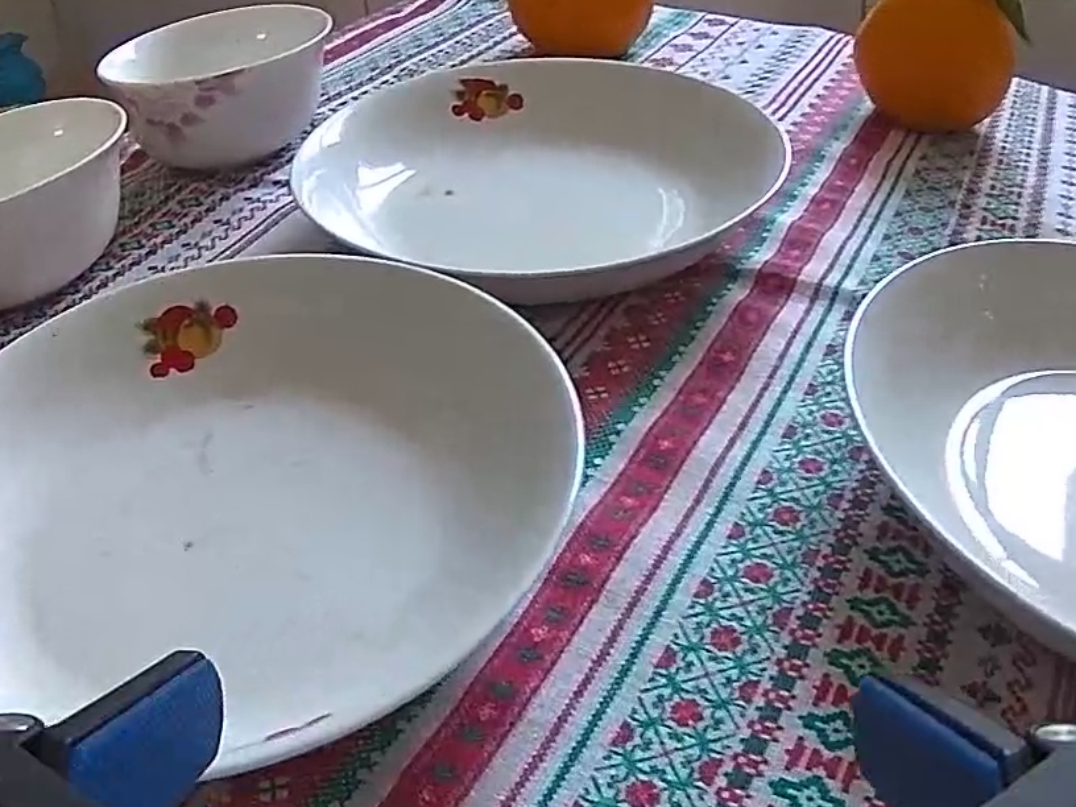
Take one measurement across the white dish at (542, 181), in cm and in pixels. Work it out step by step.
Actual span ≈ 17.4 cm
Edge pixels: (292, 181), (782, 181)
Span in pixels = 782 - 292 = 490 px
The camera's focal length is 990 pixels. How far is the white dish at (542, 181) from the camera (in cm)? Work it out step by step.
Depth = focal length * actual span / span in pixels = 990 * 17.4 / 490 = 35.2 cm
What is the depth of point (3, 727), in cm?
9.2
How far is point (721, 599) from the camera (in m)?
0.223
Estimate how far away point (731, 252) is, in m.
0.342
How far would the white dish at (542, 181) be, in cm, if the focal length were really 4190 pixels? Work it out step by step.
Depth = focal length * actual span / span in pixels = 4190 * 17.4 / 490 = 148.8 cm
